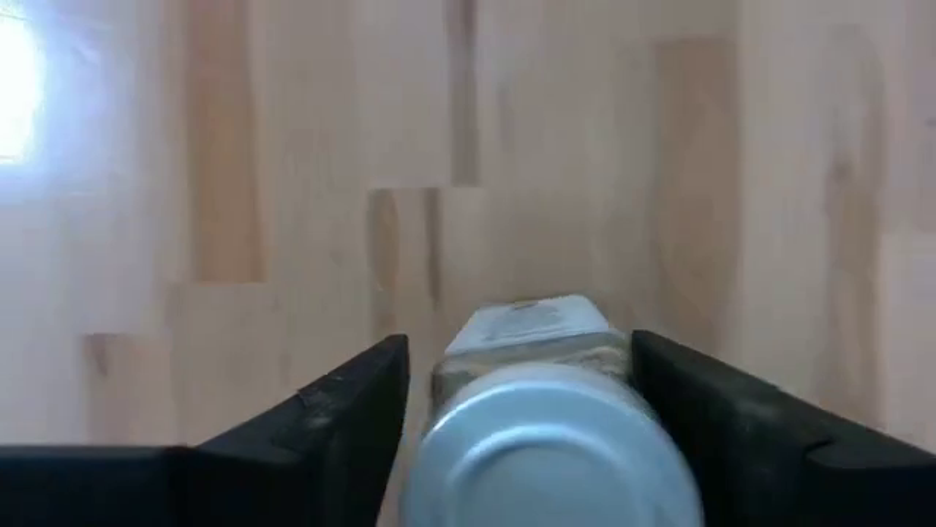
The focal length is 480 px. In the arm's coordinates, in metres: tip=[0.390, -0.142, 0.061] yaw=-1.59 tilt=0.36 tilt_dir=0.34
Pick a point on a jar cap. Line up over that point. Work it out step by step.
Jar cap: pixel (547, 447)
Going straight down, the gripper lands at: (515, 350)
Offset right in the image ≈ 0.006 m
Offset up in the image ≈ -0.007 m
Image right, in the arm's axes = (cos(yaw), sin(yaw)) = (cos(-1.59), sin(-1.59)) = (-0.019, -1.000)
Image up, in the arm's axes = (-sin(yaw), cos(yaw)) = (1.000, -0.019)
Move = offset right * image right + offset up * image up = 0.006 * (-0.019, -1.000) + (-0.007) * (1.000, -0.019) = (-0.007, -0.006) m
New position = tip + move = (0.390, -0.142) + (-0.007, -0.006) = (0.383, -0.148) m
Length of the move = sqrt((-0.007)^2 + (-0.006)^2) = 0.009 m
Lined up to begin with (within 0.02 m)? 0.009 < 0.02, so yes
